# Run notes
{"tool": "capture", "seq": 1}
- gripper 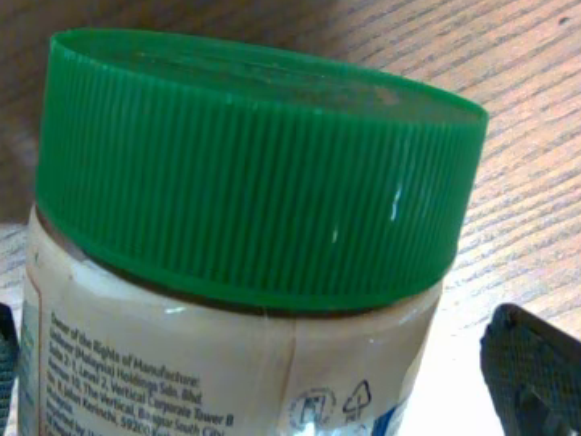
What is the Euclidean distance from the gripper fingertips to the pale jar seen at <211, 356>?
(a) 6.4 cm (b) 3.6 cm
(b) 3.6 cm
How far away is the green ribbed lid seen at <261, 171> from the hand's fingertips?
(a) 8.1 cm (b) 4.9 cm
(b) 4.9 cm
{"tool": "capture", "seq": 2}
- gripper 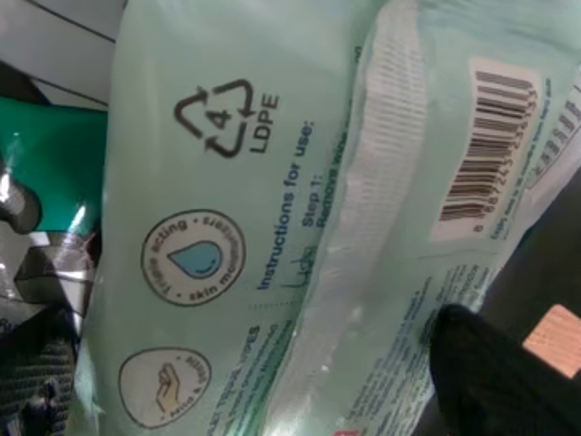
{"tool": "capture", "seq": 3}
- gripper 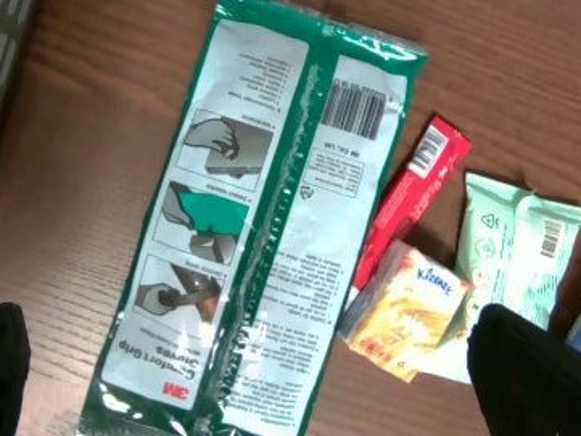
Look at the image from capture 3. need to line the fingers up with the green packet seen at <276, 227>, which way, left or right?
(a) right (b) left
(a) right
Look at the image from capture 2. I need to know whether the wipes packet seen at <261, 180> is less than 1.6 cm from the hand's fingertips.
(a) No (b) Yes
(a) No
